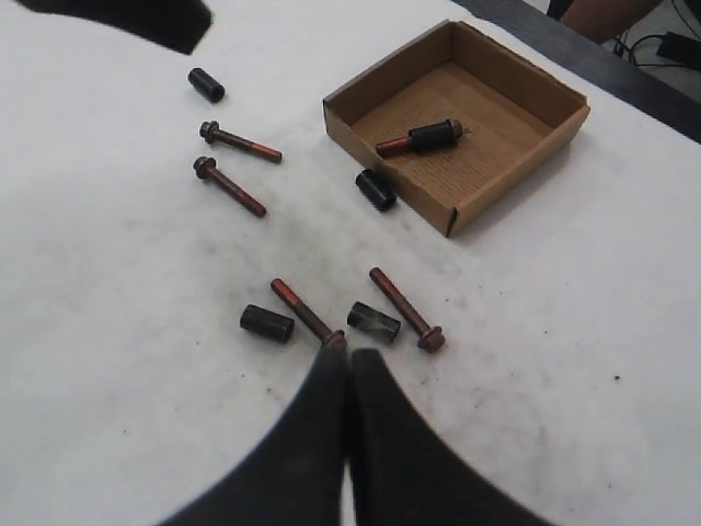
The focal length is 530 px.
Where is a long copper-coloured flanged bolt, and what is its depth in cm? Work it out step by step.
Pixel: (210, 132)
Edge pixels: (201, 129), (281, 153)
Apparent span = √((281 − 201)² + (153 − 129)²) = 84 px
Actual span ≈ 7.3 cm
Depth = focal length × actual span / apparent span = 530 × 7.3 / 84 = 46.1 cm
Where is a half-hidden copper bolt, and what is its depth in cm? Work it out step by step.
Pixel: (432, 339)
Edge pixels: (370, 277), (440, 347)
Apparent span = √((440 − 370)² + (347 − 277)²) = 99 px
Actual span ≈ 7.2 cm
Depth = focal length × actual span / apparent span = 530 × 7.2 / 99 = 38.5 cm
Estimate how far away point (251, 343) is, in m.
0.373
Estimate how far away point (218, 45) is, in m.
0.540
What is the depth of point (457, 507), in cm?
6.3
